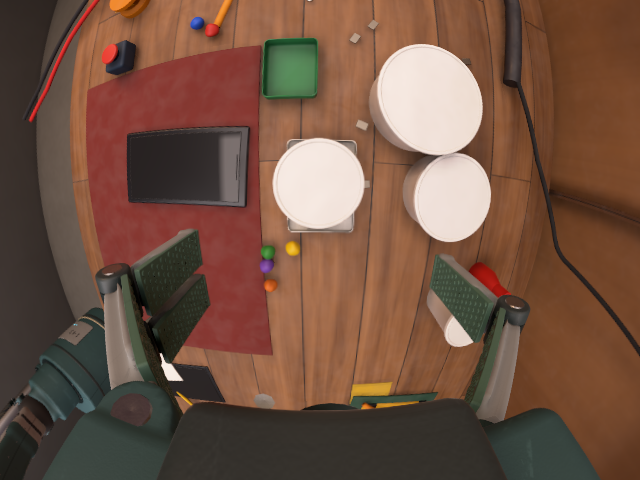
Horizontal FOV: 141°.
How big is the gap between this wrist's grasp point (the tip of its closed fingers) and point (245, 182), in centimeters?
35.6

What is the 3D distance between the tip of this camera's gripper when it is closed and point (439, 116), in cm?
34.9

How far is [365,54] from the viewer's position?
408 millimetres

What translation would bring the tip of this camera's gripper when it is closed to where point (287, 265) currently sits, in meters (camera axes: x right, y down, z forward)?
(-0.068, 0.033, 0.373)

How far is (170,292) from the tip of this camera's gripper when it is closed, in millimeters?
96

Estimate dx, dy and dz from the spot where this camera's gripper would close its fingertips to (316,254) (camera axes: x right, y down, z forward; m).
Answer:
(-0.006, 0.008, 0.365)

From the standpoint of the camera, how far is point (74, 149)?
442 mm

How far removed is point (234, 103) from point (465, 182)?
1.493ft

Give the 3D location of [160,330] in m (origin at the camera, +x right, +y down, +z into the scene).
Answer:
(-0.084, 0.048, 0.113)

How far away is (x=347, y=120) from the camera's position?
45.3 centimetres

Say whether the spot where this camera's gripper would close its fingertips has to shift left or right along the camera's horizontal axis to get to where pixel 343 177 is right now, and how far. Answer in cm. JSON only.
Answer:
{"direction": "right", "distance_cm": 3.8}

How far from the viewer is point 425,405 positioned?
21 millimetres

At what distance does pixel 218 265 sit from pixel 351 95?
447 millimetres

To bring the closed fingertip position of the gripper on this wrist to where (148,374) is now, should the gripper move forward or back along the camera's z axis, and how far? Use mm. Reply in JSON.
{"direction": "back", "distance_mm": 123}

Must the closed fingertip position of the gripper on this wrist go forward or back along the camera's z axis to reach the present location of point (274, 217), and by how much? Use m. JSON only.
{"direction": "forward", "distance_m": 0.339}

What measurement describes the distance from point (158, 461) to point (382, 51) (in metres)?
0.575

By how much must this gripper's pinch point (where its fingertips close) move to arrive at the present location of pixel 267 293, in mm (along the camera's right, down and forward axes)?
(-118, 99, 395)

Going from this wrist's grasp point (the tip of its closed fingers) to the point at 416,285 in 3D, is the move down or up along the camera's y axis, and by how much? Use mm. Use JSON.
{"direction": "down", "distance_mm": 84}

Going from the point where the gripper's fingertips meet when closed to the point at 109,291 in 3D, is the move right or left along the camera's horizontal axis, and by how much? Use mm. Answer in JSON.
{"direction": "left", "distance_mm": 95}

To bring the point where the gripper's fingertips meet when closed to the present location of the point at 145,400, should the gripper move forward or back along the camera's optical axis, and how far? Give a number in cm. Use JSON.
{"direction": "back", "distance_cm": 13.6}
